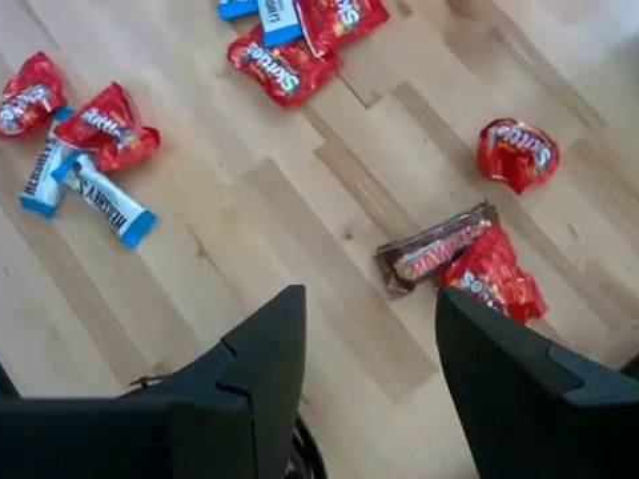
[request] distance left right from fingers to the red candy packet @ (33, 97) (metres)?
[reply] left 0.27
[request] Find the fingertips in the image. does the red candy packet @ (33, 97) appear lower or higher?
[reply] higher
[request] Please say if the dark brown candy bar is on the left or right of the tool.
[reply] right
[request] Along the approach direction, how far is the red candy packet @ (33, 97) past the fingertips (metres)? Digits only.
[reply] 0.28
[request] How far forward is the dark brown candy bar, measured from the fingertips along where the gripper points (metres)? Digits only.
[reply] 0.20
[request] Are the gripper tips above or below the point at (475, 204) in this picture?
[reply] below
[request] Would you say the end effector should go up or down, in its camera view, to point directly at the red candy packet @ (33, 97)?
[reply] up
